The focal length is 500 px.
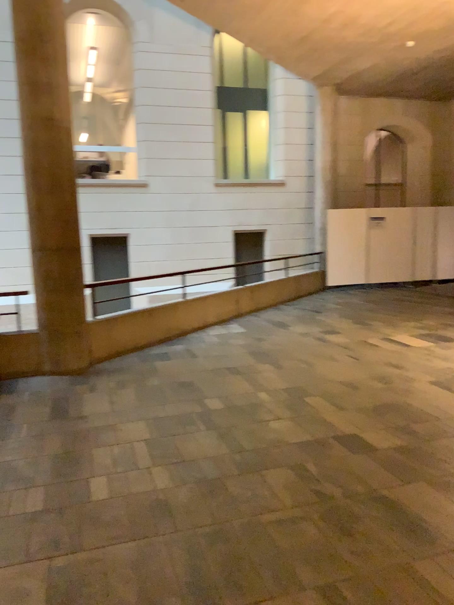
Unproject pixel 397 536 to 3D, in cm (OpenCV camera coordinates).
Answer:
(84, 117, 247)

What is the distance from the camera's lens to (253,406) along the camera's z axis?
4309mm

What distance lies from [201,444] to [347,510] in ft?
3.97

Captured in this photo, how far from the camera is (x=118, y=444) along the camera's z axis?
3.62m

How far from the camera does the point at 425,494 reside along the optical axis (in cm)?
286

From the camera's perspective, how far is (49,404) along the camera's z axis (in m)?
4.52

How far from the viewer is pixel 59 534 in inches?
101

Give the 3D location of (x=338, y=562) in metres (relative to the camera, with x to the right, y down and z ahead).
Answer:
(0.51, 1.21, 2.30)

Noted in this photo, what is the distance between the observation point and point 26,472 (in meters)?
3.24

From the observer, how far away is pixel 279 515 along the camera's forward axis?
2678 millimetres

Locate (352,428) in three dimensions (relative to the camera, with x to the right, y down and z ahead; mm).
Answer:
(945, 966, 3797)

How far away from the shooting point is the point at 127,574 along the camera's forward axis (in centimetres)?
225

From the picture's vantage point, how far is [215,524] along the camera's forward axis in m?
2.61

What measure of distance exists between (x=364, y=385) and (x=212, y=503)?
2399mm

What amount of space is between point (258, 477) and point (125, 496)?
80 centimetres
